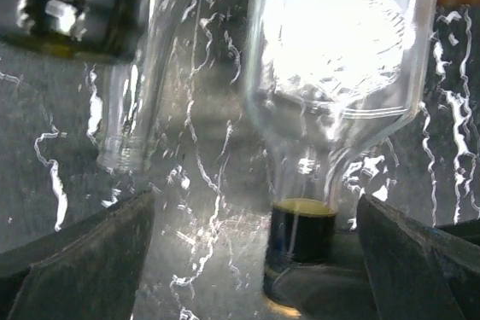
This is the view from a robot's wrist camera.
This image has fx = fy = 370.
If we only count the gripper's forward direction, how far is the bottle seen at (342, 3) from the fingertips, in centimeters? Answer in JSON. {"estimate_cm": 4.1}
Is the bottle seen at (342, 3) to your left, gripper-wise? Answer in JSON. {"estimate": false}
